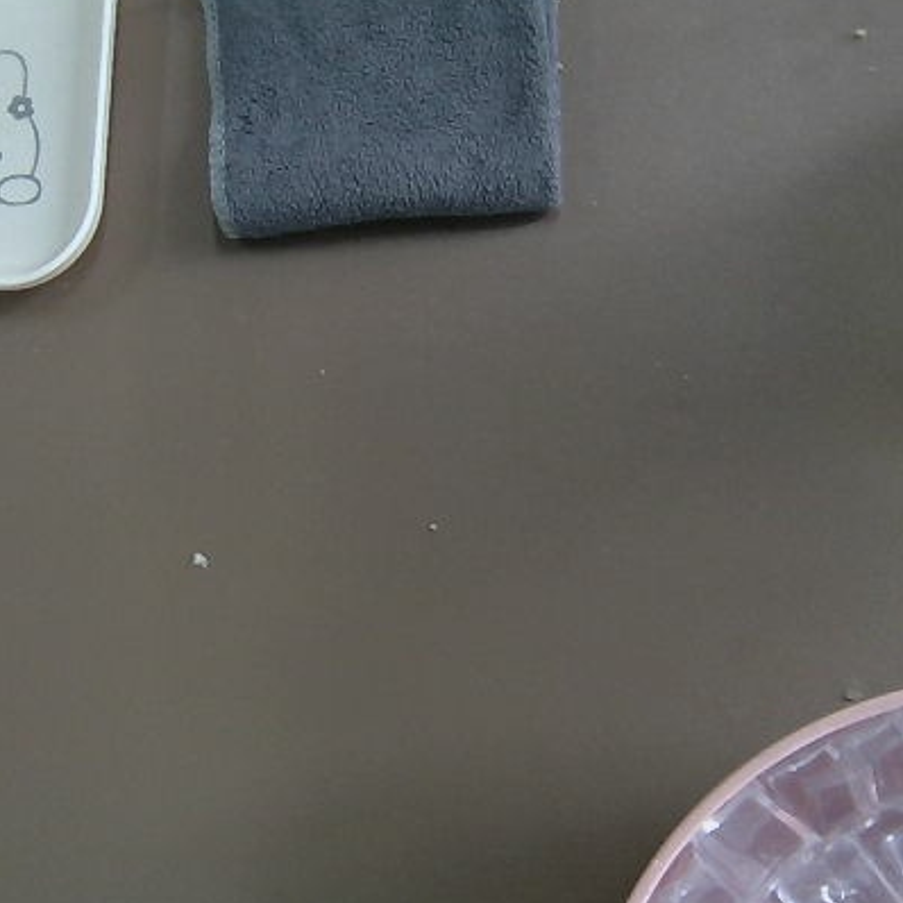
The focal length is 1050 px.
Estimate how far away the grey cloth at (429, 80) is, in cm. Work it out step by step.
Real size ≈ 12.5 cm
Edge pixels: (211, 87), (555, 77)
Size in pixels = √((555 - 211)² + (87 - 77)²) = 344 px
Distance = focal length × real size / size in pixels = 1050 × 12.5 / 344 = 38.2 cm
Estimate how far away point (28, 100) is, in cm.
40.5
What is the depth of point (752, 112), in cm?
35.7
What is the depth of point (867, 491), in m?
0.335
